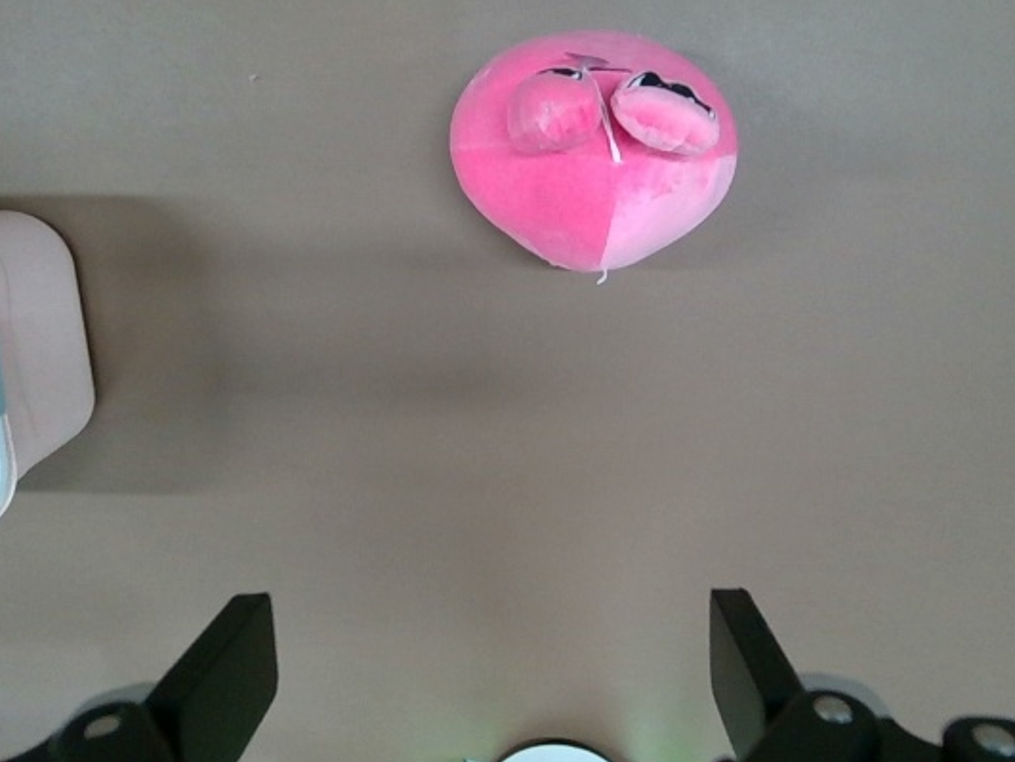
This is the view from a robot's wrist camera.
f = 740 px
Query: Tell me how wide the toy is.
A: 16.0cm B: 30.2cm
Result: A
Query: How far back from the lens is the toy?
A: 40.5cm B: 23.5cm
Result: A
